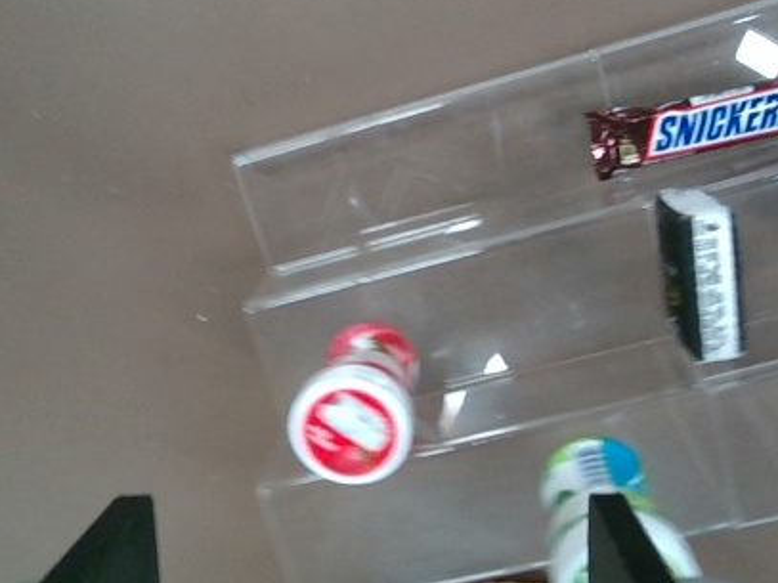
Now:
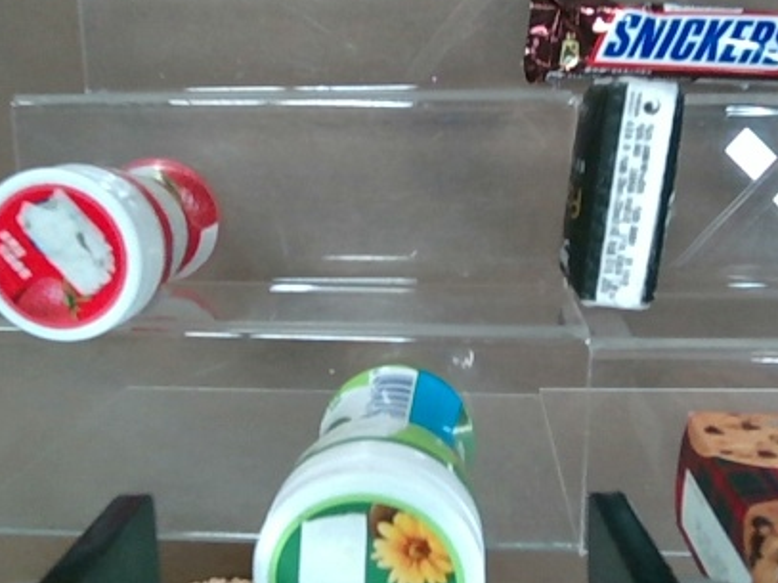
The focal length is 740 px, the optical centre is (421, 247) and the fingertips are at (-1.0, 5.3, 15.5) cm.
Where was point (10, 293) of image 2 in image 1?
[327, 463]
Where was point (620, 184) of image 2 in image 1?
[702, 281]
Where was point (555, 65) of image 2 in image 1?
[619, 164]
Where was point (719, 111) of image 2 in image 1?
[757, 184]
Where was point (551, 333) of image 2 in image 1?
[681, 391]
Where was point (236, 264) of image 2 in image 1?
[425, 374]
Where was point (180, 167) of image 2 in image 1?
[379, 327]
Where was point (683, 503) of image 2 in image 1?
out of view
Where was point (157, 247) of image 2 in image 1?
[409, 407]
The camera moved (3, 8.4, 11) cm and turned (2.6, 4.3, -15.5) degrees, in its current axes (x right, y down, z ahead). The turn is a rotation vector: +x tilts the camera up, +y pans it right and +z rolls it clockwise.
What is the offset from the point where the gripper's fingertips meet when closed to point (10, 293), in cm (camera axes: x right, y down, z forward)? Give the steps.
Same point in image 1: (327, 463)
Lens distortion: small
With the camera's turn undone = (327, 463) rotated by (-2.6, -4.3, 15.5) degrees = (208, 461)
Parallax in x = 208 - 10 = 198 px
Pixels from centre = 208 - 421 = -213 px
Depth = (focal length * move right - pixels from centre * move ahead) / parallax = (740 * 3 - (-213) * 11) / 198 = (2220 - (-2343)) / 198 = 4563 / 198 = 23.0 cm
Right of the camera = (x - centre x) * depth / focal length = (10 - 421) * 23.0 / 740 = -12.8 cm
Down from the camera = (y - centre y) * depth / focal length = (293 - 247) * 23.0 / 740 = 1.4 cm
Offset = (right, down, depth) - fingertips = (-12.8, 1.4, 23.0) - (-1.0, 5.3, 15.5) = (-11.8, -3.9, 7.5) cm
Would closing now pinch that exact spot? no
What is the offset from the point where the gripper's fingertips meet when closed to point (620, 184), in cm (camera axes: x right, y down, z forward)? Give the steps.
Same point in image 1: (702, 281)
Lens distortion: small
With the camera's turn undone = (702, 281) rotated by (-2.6, -4.3, 15.5) degrees = (619, 378)
Parallax in y = 378 - 184 = 194 px
Pixels from centre = 378 - 247 = 131 px
Depth = (focal length * move down - pixels from centre * move ahead) / parallax = (740 * 8.4 - 131 * 11) / 194 = (6216 - 1441) / 194 = 4775 / 194 = 24.6 cm
Right of the camera = (x - centre x) * depth / focal length = (620 - 421) * 24.6 / 740 = 6.6 cm
Down from the camera = (y - centre y) * depth / focal length = (184 - 247) * 24.6 / 740 = -2.1 cm
Offset = (right, down, depth) - fingertips = (6.6, -2.1, 24.6) - (-1.0, 5.3, 15.5) = (7.6, -7.4, 9.1) cm
Would closing now pinch that exact spot? no
